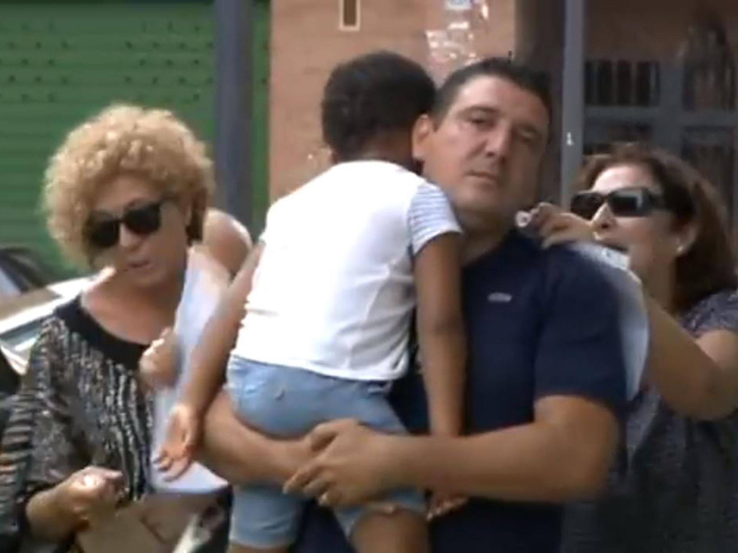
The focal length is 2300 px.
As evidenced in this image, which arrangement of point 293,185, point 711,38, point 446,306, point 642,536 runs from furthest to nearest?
1. point 711,38
2. point 293,185
3. point 642,536
4. point 446,306

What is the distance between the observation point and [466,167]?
3334 millimetres

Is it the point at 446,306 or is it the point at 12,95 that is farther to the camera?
the point at 12,95

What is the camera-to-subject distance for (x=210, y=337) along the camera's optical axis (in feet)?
11.8

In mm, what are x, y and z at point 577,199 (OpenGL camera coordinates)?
(382, 140, -4215)

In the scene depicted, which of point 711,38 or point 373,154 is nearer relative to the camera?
point 373,154

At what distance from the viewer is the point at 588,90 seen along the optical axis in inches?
659

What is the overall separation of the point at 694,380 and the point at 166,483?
96cm

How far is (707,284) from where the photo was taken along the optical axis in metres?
4.27

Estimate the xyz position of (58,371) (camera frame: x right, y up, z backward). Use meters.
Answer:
(-0.57, -0.18, -4.25)

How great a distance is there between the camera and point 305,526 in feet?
11.3

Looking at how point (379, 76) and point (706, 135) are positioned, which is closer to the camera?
point (379, 76)

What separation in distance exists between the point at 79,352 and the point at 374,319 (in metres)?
1.06

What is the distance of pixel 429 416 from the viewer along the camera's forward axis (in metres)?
3.30

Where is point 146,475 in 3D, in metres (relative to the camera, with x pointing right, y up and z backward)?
(-0.40, -0.36, -4.16)

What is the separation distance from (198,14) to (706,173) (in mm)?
3992

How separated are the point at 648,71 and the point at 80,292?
41.5 feet

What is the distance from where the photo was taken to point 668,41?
16703 mm

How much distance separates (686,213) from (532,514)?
3.59 ft

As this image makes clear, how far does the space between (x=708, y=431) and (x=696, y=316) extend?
24 centimetres

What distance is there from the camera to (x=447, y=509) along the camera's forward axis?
3299 millimetres

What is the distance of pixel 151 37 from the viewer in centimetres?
1733

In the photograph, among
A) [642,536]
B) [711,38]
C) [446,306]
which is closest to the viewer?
[446,306]
